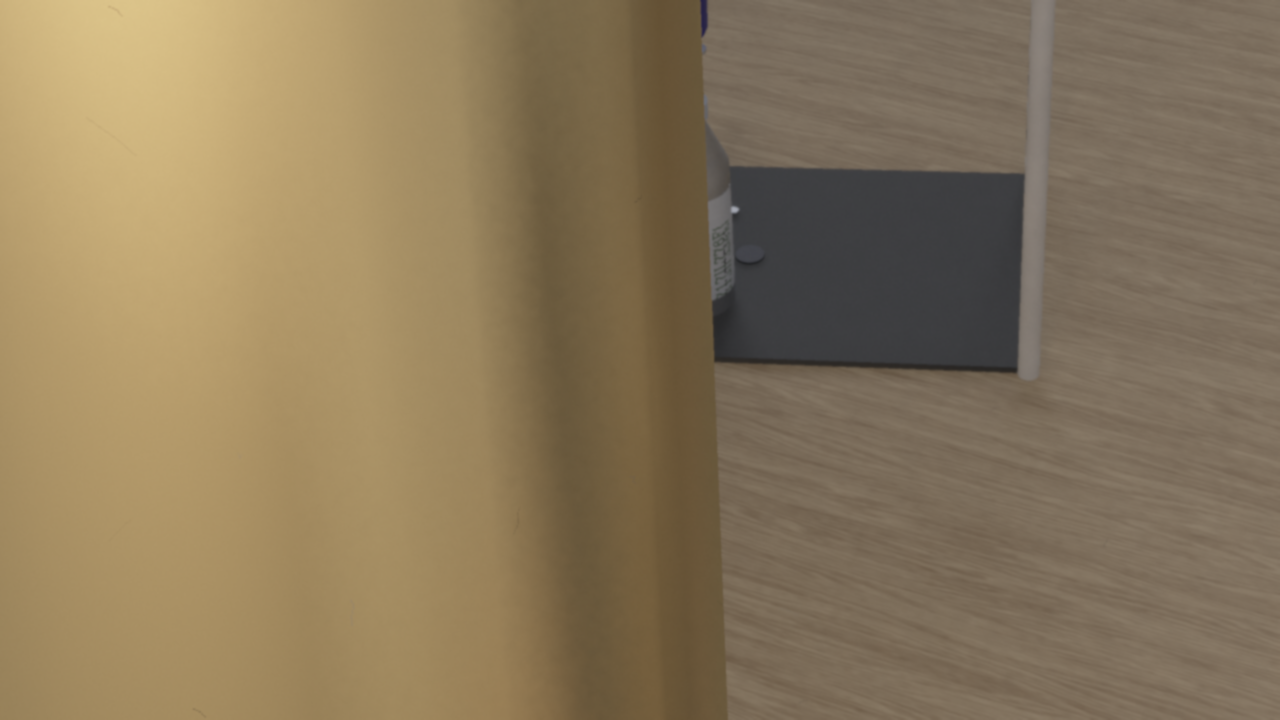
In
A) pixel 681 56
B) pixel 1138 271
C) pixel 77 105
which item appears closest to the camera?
pixel 77 105

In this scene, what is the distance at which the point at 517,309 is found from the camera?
0.21m

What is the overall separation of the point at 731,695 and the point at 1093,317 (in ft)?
1.52

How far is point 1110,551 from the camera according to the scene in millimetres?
1757

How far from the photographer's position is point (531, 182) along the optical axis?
0.21 m

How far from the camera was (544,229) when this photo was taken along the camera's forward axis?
21.0cm

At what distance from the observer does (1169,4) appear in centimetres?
229.6

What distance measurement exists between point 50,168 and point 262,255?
0.67 inches

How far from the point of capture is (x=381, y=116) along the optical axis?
19.9cm

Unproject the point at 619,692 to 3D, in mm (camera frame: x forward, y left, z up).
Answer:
(229, 2, -29)

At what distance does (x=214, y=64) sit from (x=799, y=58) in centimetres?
208.8

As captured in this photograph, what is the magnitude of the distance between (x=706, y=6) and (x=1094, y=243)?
1.32m

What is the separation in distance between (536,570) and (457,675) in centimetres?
1.1

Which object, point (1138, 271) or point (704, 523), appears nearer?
point (704, 523)

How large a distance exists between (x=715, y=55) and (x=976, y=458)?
572 mm

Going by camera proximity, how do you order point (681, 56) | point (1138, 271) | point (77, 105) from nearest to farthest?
1. point (77, 105)
2. point (681, 56)
3. point (1138, 271)

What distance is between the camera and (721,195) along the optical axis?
191.7 centimetres

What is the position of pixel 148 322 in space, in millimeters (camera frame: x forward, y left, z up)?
(202, 38, 3)

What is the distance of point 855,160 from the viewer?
2.14 m

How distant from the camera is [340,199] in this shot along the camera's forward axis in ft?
0.66

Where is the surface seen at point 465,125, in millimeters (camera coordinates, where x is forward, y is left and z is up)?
(202, 13, 18)

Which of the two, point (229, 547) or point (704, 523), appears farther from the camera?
point (704, 523)
